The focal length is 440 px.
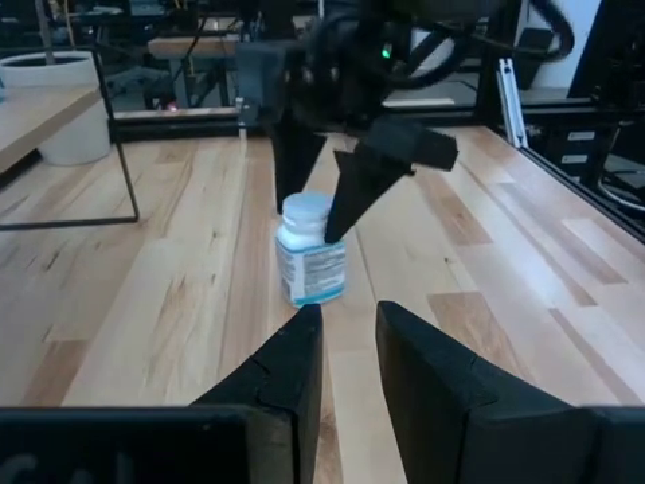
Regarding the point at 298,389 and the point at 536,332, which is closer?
the point at 298,389

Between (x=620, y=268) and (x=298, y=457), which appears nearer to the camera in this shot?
(x=298, y=457)

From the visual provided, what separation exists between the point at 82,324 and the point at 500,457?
1.180ft

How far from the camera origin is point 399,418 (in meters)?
0.09

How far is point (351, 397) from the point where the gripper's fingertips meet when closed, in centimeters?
19.0

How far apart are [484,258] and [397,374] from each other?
35.5cm

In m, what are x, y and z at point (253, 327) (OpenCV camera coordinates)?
(-0.054, 0.066, 0.336)

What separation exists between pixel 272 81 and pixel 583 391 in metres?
0.28

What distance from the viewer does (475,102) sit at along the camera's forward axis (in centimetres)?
78.7

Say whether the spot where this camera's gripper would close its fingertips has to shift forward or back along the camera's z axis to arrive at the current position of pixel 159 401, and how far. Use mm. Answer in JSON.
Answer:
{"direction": "forward", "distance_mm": 167}

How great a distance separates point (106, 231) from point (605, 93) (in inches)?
33.33

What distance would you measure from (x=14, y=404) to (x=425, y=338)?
0.30 metres

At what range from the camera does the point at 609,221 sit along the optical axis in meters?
0.47

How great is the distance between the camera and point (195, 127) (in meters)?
0.73

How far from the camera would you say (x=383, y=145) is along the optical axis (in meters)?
0.26

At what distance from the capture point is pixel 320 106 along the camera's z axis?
0.930 feet

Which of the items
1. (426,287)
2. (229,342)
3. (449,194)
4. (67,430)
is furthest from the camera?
(449,194)

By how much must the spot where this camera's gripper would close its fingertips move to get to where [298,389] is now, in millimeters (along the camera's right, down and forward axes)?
(-10, 1, -47)

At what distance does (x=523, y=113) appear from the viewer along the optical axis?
0.76 metres

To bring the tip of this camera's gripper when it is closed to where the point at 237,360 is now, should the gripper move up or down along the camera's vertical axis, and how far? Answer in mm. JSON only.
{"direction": "down", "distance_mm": 64}

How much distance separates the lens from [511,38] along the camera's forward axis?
0.69 m

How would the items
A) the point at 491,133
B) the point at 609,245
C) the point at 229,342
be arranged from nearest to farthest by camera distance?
the point at 229,342 < the point at 609,245 < the point at 491,133

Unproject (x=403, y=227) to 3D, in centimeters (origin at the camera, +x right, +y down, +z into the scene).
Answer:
(8.5, -1.5, 46.6)

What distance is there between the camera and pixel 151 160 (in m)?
0.64

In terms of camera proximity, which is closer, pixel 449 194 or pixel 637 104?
pixel 449 194

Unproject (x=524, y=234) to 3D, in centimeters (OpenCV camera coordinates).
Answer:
(20.5, -0.7, 44.8)

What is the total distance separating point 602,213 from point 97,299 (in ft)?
1.71
